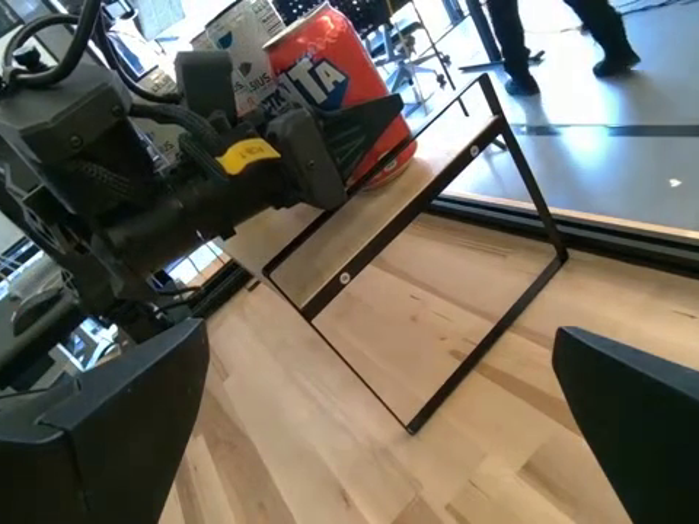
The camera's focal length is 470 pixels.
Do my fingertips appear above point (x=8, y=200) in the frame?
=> no
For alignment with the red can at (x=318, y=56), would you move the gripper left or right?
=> left
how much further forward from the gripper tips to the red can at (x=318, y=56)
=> around 23.4 cm
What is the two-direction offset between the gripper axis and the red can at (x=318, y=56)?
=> left by 3.0 cm and up by 7.4 cm
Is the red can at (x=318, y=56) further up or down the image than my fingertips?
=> up
